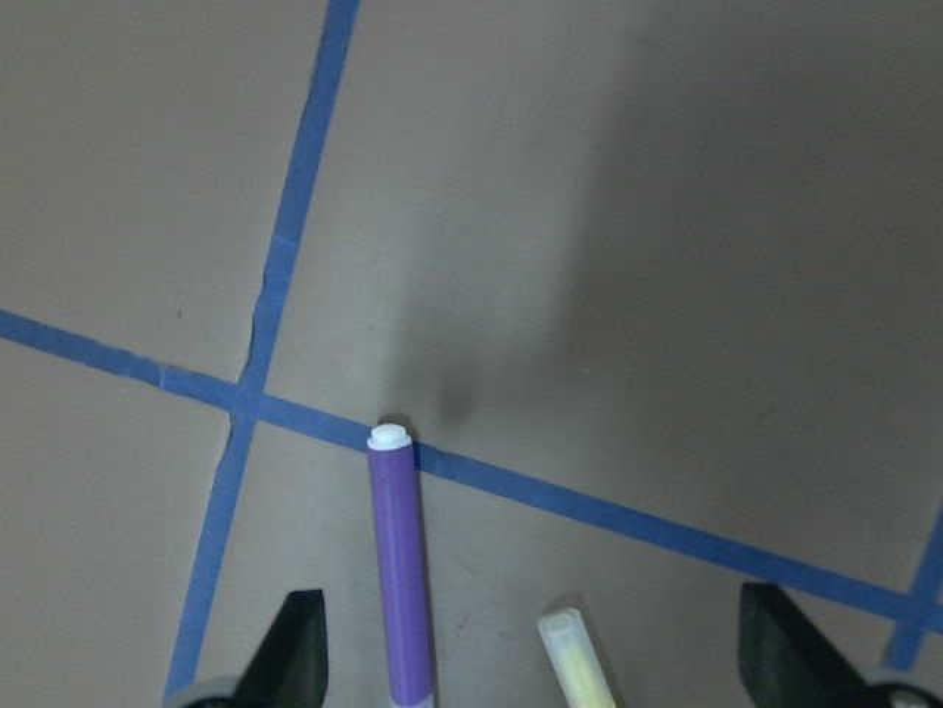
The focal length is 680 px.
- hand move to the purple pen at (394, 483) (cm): 4.0 to the left, 0.8 up and 6.8 forward
